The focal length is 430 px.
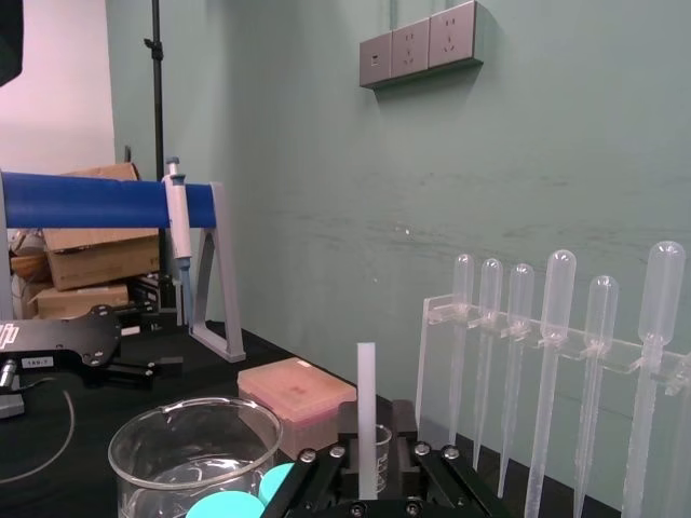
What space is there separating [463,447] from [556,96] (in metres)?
0.505

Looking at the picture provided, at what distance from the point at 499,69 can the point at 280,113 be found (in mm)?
630

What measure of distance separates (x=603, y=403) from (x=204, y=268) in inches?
25.41

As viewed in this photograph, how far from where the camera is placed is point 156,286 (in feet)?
5.268

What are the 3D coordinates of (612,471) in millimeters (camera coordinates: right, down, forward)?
(376, 294, 601)

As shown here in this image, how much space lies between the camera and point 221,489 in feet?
0.673

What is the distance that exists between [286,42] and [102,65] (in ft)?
5.634

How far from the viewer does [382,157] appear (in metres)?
0.876

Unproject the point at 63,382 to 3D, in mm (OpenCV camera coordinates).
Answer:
(-379, 155, 558)

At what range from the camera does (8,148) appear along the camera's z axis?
80.81 inches

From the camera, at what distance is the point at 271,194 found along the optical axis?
1196 mm

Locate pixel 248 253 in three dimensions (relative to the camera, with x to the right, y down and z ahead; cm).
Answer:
(-31.2, -4.0, 132.0)

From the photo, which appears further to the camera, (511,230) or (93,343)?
(511,230)

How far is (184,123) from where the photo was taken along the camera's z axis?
160.3cm

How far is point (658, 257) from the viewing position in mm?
207

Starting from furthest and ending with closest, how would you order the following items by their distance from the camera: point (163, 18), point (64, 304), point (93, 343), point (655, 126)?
1. point (163, 18)
2. point (64, 304)
3. point (655, 126)
4. point (93, 343)

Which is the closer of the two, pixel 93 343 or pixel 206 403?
pixel 206 403

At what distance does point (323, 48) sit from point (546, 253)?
69.0cm

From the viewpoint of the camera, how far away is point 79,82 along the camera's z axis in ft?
7.203

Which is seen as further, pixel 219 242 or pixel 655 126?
pixel 219 242

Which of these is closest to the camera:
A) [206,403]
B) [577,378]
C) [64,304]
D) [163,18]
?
[206,403]

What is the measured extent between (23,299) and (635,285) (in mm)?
2045

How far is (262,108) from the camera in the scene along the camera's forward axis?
119.4 centimetres
